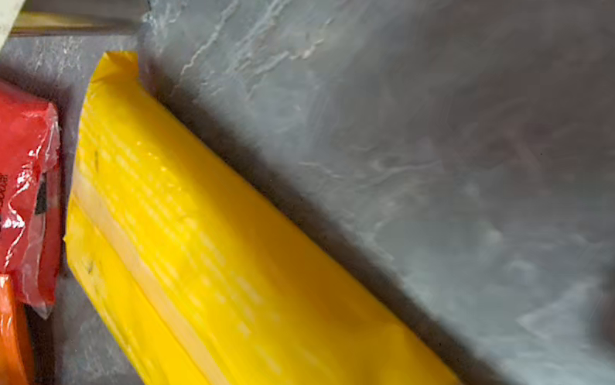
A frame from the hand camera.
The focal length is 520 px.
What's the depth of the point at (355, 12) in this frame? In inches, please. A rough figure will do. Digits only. 5
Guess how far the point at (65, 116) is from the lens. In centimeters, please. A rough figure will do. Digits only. 25
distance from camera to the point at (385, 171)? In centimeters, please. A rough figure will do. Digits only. 13
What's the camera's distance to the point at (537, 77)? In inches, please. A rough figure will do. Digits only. 4
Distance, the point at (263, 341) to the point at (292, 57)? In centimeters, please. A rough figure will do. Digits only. 7
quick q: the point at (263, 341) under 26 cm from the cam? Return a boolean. true
